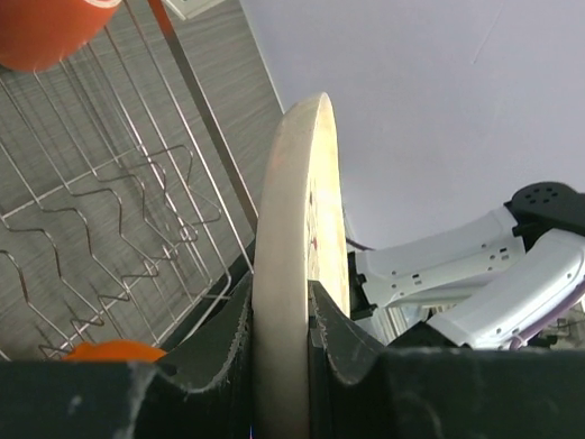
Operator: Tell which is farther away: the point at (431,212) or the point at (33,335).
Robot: The point at (431,212).
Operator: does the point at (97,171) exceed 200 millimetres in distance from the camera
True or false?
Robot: True.
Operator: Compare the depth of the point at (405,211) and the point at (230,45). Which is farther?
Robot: The point at (405,211).
